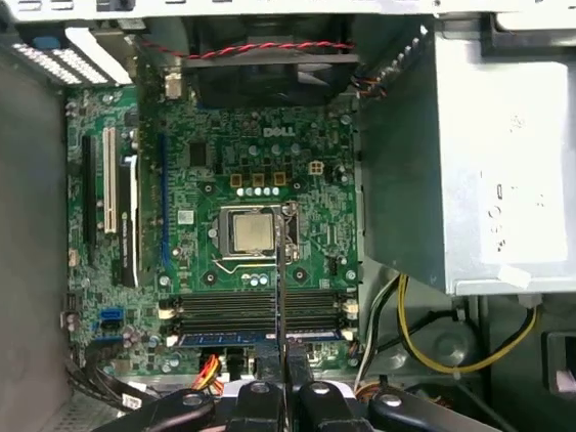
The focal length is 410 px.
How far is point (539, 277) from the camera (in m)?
0.202
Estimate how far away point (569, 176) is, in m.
0.204
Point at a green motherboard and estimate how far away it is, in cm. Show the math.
Location: (182, 185)
Opposite edges: (69, 225), (360, 225)
Span in the image = 360 − 69 = 291 px
Physical span ≈ 24.7 cm
Distance = focal length × physical span / span in the image = 410 × 24.7 / 291 = 34.8 cm
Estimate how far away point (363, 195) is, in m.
0.350
